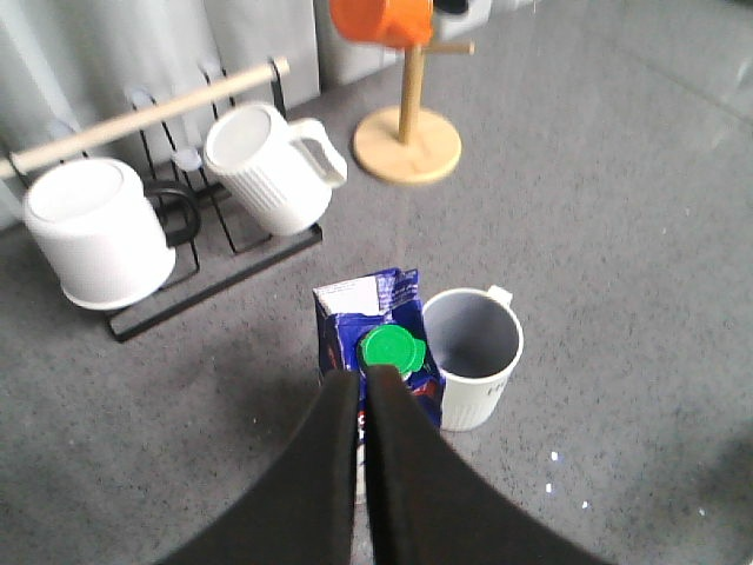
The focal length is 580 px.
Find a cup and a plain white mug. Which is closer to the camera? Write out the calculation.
Cup: pixel (474, 332), depth ~ 49.2 cm
Plain white mug: pixel (92, 223), depth ~ 41.8 cm
Depths: 41.8 < 49.2
Answer: plain white mug
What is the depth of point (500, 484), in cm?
46.8
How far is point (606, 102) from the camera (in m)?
0.765
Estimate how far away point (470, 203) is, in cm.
66.3
